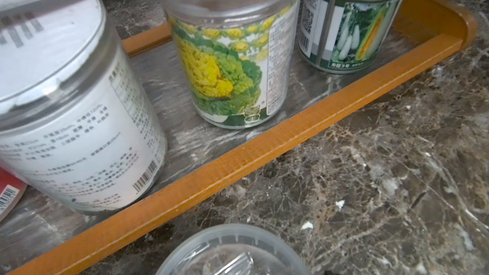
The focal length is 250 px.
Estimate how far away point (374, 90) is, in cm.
19.5
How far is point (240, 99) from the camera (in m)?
0.168
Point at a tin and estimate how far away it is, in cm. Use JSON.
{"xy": [353, 5], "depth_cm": 17.2}
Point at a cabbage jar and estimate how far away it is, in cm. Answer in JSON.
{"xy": [229, 43], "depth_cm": 13.3}
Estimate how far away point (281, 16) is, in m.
0.131
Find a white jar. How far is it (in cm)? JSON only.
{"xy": [41, 102], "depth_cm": 9.5}
